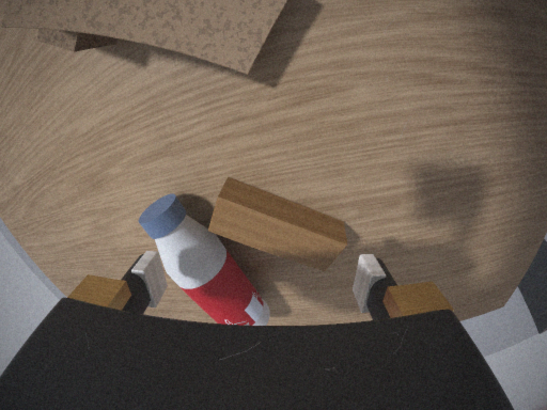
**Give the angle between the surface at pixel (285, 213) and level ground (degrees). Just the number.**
90

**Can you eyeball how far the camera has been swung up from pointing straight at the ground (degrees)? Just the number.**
37

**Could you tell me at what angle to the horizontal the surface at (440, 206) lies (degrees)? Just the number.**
0

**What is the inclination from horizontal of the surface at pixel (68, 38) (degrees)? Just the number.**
0

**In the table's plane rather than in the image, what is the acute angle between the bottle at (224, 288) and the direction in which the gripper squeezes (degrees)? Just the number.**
68

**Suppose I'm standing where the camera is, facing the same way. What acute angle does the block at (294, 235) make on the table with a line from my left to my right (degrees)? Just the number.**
21

